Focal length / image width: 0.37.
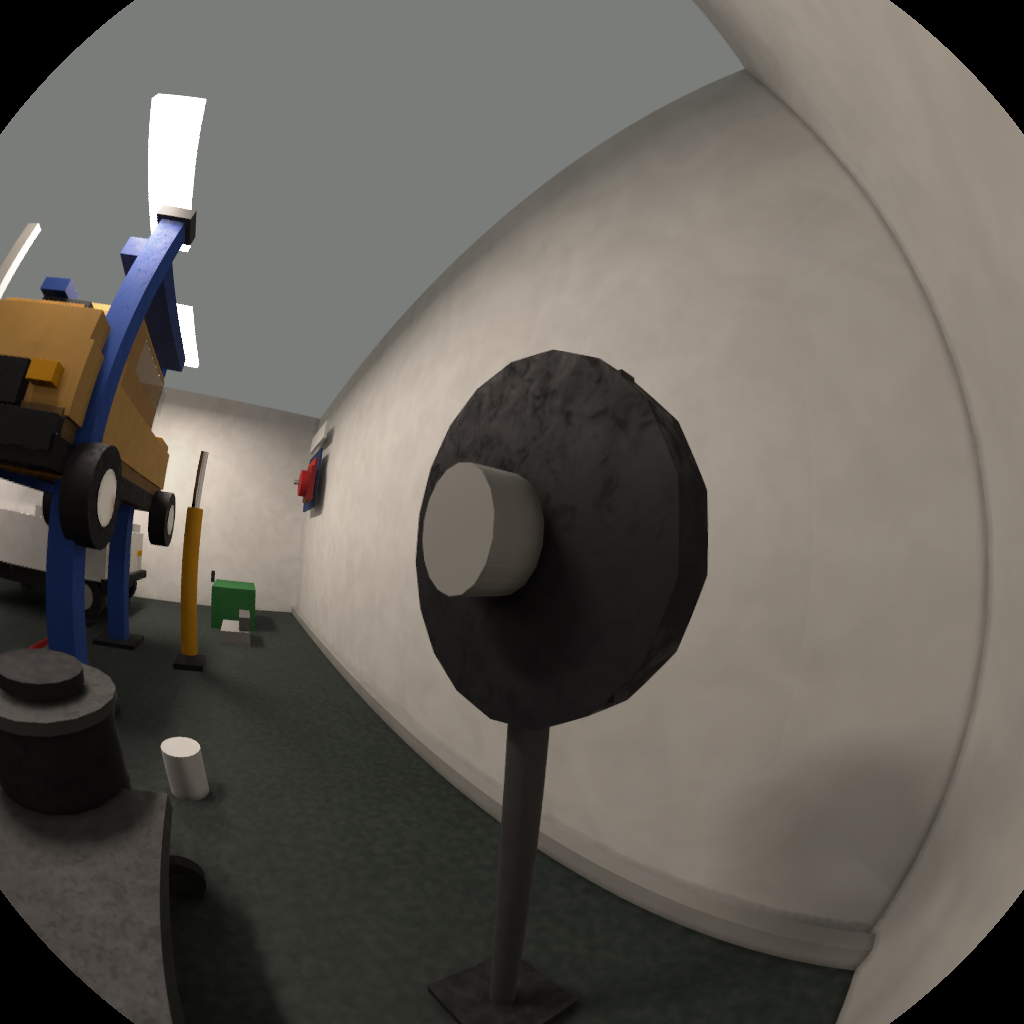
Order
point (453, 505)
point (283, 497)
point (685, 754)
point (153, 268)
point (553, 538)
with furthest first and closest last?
point (283, 497) > point (153, 268) > point (685, 754) > point (453, 505) > point (553, 538)

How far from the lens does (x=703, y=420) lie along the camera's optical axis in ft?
3.923

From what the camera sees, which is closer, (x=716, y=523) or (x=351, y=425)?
(x=716, y=523)

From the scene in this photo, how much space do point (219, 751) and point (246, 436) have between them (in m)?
6.689

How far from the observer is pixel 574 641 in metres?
0.422

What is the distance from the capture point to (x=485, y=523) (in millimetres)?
449

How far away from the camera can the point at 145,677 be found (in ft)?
6.562

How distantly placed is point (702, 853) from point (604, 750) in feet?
1.964

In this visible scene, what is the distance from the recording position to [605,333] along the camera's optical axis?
5.219ft

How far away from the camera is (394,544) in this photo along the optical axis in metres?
3.066

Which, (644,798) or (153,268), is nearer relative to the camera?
(644,798)

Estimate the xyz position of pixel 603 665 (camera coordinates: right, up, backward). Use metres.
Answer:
(0.099, -0.166, -0.385)

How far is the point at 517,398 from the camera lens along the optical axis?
567mm

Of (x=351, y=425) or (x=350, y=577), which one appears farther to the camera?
(x=351, y=425)

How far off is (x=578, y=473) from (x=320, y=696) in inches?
133.93

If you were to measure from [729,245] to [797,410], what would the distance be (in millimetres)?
774

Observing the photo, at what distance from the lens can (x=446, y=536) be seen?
515mm

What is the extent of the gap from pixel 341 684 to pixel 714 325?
13.055ft

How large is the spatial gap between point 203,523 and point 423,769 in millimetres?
6682

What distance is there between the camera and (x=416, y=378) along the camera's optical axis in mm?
3237

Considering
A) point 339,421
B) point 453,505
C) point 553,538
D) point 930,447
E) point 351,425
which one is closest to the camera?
point 553,538

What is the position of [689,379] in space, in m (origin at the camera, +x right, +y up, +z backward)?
(0.652, 0.487, -1.249)

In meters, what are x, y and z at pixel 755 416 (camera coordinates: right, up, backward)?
(0.789, 0.309, -1.044)
